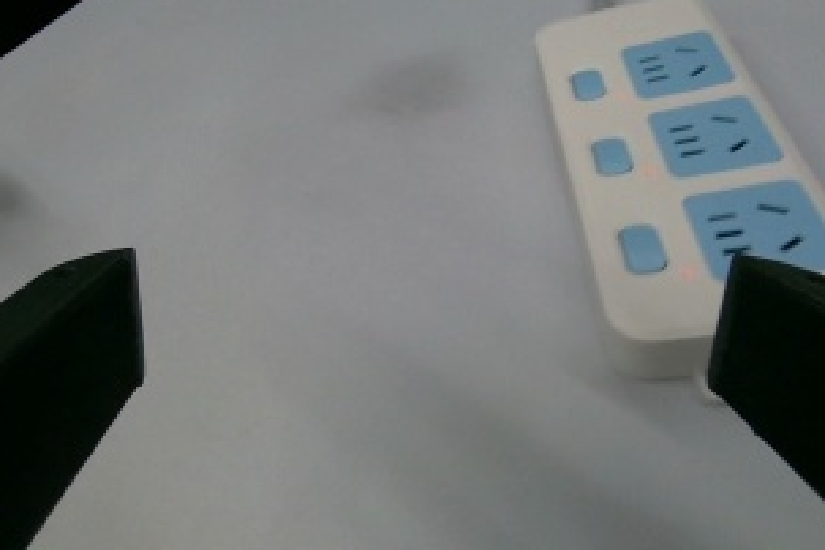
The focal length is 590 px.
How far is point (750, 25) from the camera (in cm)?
27.1
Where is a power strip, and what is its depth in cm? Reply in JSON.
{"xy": [698, 191], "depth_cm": 19.1}
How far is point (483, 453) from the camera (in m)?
0.189
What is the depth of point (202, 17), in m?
0.457
